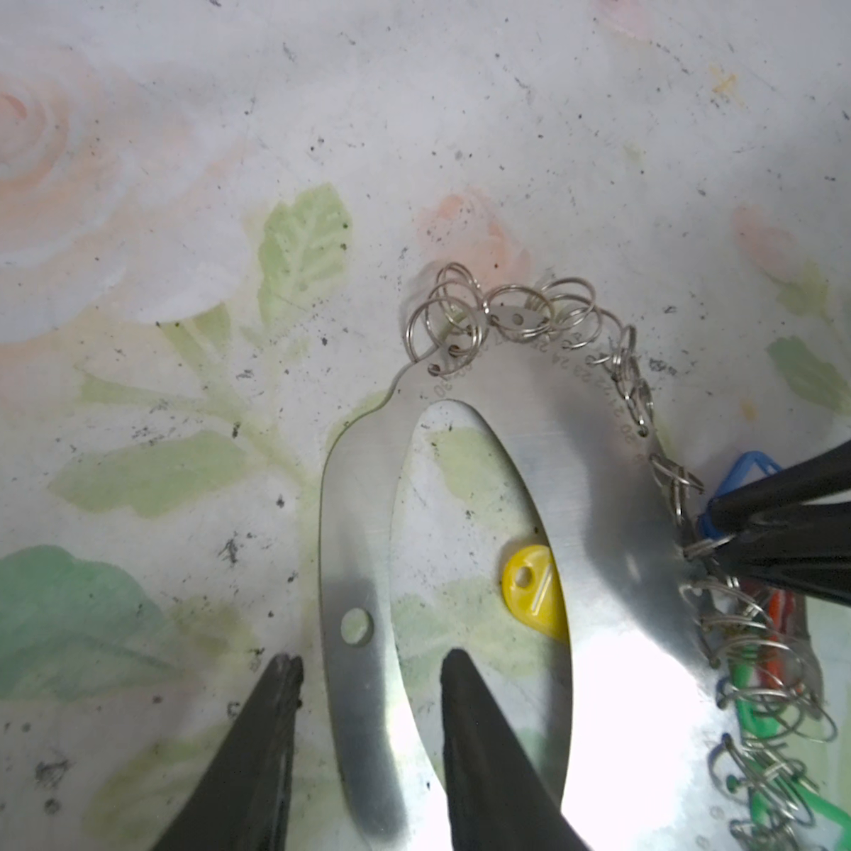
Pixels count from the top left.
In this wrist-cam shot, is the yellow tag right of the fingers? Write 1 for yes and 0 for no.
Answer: 1
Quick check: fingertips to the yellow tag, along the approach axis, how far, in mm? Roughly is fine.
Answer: 44
